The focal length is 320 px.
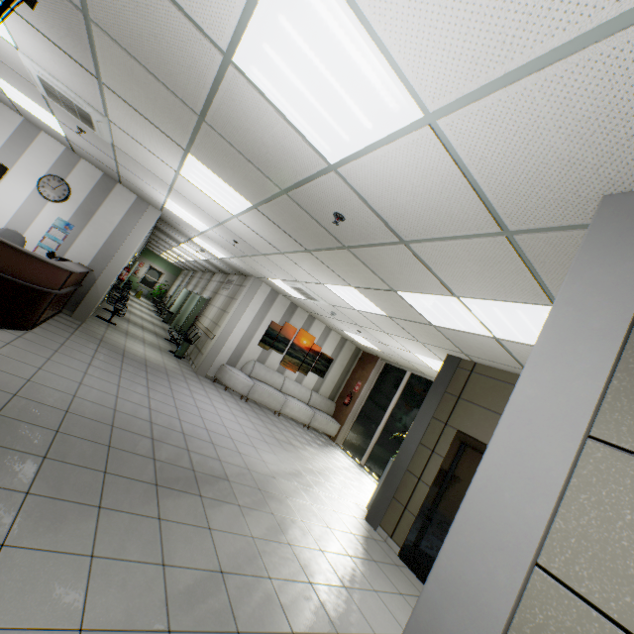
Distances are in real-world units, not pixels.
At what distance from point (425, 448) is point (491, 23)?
216 inches

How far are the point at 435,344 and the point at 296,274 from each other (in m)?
3.03

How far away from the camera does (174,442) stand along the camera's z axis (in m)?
4.34

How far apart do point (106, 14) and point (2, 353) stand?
13.3 feet

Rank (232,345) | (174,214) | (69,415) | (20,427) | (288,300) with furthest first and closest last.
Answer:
(288,300) > (232,345) > (174,214) > (69,415) > (20,427)

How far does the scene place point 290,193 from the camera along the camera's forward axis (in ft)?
11.1

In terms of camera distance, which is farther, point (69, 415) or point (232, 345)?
point (232, 345)

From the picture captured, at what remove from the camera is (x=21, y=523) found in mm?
2066

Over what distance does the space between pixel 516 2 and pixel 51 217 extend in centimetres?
903

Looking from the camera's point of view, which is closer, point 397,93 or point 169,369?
point 397,93

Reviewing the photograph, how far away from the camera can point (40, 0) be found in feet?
8.57

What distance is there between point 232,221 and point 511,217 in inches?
178

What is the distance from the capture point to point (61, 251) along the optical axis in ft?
23.9

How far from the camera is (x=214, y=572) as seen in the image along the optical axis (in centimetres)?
257

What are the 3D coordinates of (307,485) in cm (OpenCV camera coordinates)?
(-16, 294, 552)

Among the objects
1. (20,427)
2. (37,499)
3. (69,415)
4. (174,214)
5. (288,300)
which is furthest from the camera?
(288,300)

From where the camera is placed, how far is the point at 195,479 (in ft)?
12.2

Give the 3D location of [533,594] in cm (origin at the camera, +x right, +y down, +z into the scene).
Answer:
(75, 96, 110)

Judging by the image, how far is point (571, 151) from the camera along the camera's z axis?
1.49 metres

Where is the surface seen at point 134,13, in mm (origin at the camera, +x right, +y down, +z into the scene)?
(-1256, -2086, 2178)

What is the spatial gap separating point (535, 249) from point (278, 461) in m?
5.36

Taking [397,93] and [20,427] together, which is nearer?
[397,93]

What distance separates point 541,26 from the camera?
1.15 meters
